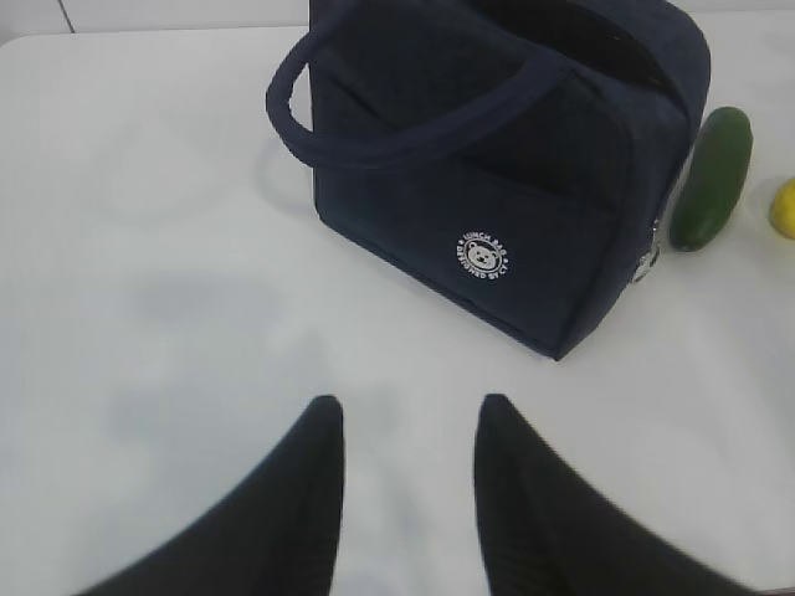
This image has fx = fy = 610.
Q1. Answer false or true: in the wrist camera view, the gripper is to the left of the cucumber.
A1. true

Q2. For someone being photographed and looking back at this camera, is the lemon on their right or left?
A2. left

